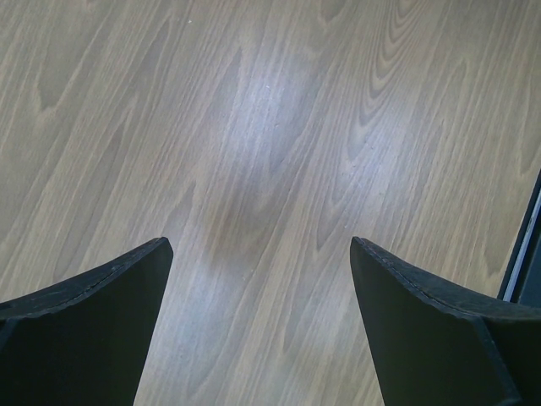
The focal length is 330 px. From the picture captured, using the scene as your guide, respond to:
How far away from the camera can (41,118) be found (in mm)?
296

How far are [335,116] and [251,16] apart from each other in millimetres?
125

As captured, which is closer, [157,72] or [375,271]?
[375,271]

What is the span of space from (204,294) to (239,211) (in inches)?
3.25

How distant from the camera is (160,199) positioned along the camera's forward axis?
30.1cm

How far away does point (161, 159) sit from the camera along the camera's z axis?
11.91 inches

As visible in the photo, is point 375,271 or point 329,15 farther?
point 329,15

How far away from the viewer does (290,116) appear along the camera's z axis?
31.3 cm

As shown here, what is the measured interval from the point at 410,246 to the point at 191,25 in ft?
0.971

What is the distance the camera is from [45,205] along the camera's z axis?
0.293 m

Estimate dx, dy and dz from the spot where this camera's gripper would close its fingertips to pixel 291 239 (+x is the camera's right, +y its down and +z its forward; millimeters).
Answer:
(23, 14, 159)

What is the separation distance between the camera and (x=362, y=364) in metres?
0.309

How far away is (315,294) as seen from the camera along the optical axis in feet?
1.012

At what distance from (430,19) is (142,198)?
0.332 meters

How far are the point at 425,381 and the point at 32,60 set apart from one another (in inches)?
14.94

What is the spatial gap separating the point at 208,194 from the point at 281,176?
0.070m

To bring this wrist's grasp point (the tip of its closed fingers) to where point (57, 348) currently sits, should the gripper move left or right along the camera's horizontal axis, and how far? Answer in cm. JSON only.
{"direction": "left", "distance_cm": 4.1}

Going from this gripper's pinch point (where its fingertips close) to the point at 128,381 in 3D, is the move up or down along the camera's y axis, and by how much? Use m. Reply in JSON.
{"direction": "down", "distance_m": 0.040}

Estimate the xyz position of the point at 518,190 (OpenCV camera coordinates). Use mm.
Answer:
(247, -17, 328)

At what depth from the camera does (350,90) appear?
319mm

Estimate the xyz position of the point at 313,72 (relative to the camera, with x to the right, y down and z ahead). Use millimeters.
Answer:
(39, -130, 317)

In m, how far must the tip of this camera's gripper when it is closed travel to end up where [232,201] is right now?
0.161

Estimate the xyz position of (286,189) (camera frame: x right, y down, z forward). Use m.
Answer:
(0.013, -0.017, 0.310)

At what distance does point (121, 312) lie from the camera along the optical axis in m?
0.101

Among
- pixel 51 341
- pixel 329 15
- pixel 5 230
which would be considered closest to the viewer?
pixel 51 341

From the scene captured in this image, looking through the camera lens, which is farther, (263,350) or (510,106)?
(510,106)

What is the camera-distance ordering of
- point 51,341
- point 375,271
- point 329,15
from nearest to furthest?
point 51,341, point 375,271, point 329,15
